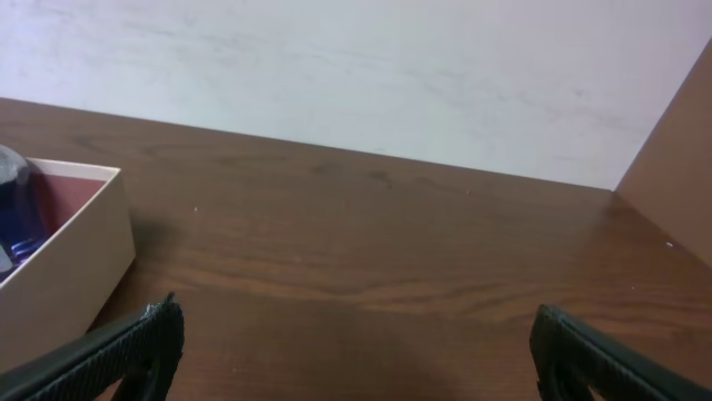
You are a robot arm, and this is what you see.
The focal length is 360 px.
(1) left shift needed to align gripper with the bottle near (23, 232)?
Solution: yes
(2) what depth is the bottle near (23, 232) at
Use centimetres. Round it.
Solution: 27 centimetres
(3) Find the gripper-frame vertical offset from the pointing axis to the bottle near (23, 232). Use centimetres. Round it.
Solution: down: 6 centimetres
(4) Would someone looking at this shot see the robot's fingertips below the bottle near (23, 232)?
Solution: yes
